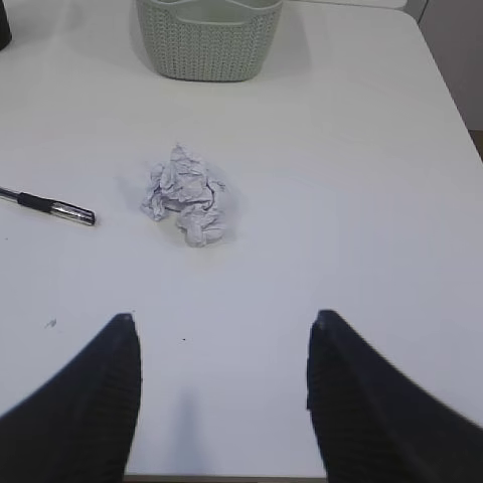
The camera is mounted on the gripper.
Prompt: For the gripper to line up with the basket located at [217, 40], what vertical move in the end effector's frame is needed, in metres? Positive means up.
Response: +0.034

Prompt: How far is the basket located at [217, 40] beyond where the jaws currently end, along the gripper axis, in metres?
Response: 0.428

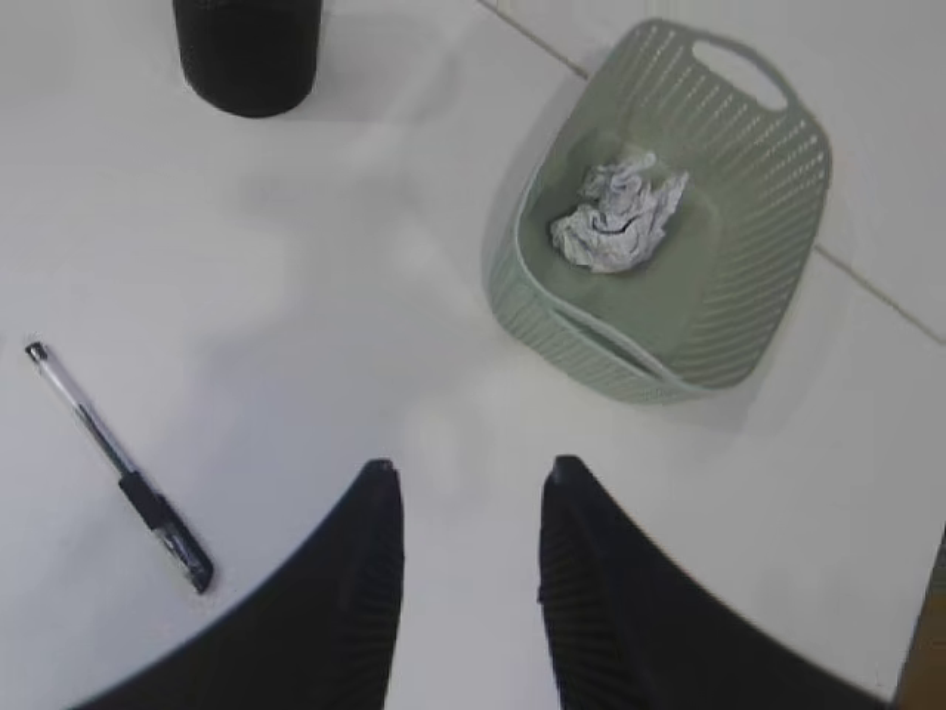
Prompt: For the gripper to line up with the pen holder located at [247, 51], what vertical move in the end effector's frame is needed, in metres? Use signs: + is up.
Response: +0.046

Prompt: How far is the sage-green basket located at [674, 329] beyond where the jaws currently end, along the gripper axis, in metres?
Response: 0.325

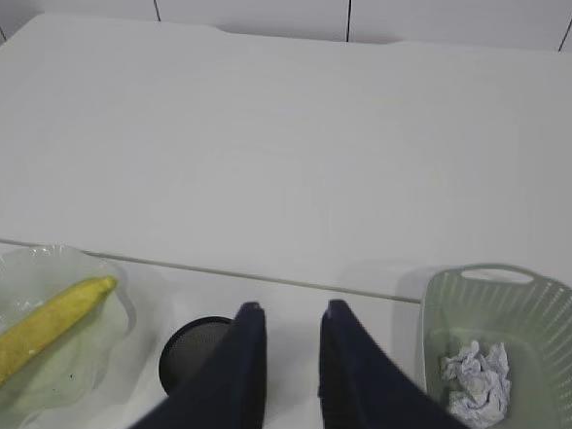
Prompt: For the gripper to line up with the green basket located at [554, 423], what vertical move in the end effector's frame is needed, in metres? Positive means up.
Response: -0.295

Prompt: How far is the green basket located at [554, 423] beyond where the jaws currently end, along the gripper axis, in metres?
Response: 0.226

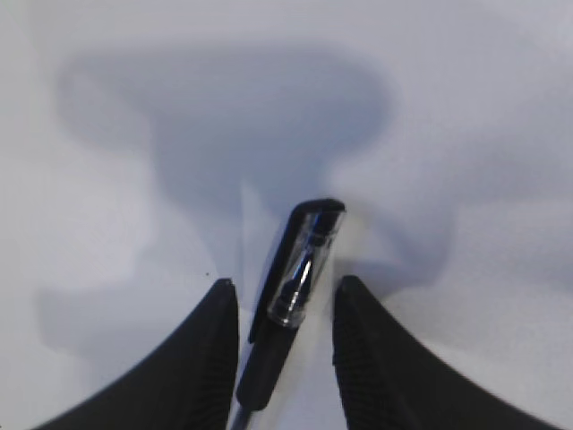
Prompt: For the gripper to line up with the pen barrel located at [271, 348], what vertical move in the end effector's frame is needed, in metres? Use signs: + is up.
Response: -0.013

